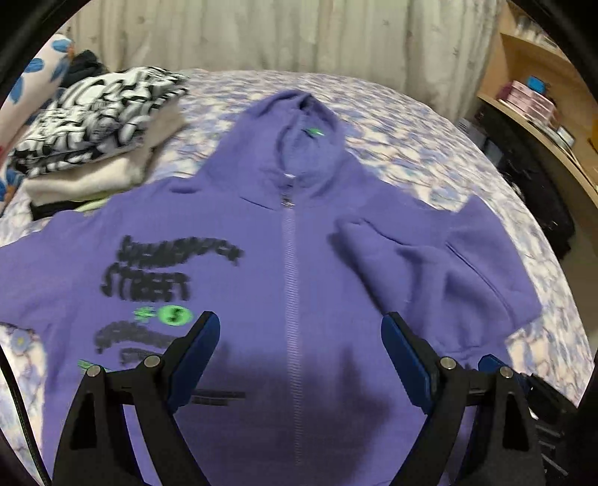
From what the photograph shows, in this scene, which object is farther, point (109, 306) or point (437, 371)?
point (109, 306)

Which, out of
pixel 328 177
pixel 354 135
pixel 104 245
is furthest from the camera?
pixel 354 135

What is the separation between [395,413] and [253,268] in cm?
17.5

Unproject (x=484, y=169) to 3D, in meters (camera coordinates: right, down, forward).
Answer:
(0.561, -0.253, 0.486)

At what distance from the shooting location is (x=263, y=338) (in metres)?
0.17

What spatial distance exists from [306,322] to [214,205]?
6.46 inches

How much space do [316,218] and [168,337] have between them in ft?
0.62

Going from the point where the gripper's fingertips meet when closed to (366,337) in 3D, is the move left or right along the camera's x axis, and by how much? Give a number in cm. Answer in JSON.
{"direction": "right", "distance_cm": 5.7}

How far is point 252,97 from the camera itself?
0.48 metres

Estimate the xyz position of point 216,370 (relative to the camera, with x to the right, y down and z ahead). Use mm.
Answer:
(-58, 85, 145)

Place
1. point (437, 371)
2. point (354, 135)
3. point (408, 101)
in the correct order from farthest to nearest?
1. point (408, 101)
2. point (354, 135)
3. point (437, 371)

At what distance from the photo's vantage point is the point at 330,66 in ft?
2.89

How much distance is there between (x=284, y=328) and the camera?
6.86 inches

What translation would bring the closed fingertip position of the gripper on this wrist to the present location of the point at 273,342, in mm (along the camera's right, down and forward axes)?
(-18, 33, 36)

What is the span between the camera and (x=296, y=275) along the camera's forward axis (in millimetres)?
206

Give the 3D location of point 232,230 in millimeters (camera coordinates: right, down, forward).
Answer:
(-67, -23, 229)

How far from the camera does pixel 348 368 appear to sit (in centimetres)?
15.9

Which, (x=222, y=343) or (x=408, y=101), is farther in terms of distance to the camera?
(x=408, y=101)

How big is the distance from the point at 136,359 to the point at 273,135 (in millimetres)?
335

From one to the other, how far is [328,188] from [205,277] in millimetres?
180

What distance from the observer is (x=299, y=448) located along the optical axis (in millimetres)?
116

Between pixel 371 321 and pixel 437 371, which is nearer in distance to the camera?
pixel 437 371

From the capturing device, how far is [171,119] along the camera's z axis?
33.6cm

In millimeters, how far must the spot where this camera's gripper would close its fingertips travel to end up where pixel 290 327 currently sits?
51

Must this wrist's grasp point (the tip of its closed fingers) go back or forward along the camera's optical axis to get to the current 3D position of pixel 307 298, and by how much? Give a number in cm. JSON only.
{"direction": "forward", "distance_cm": 6.3}

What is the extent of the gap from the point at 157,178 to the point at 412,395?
1.228 ft

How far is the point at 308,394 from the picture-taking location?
5.65 inches
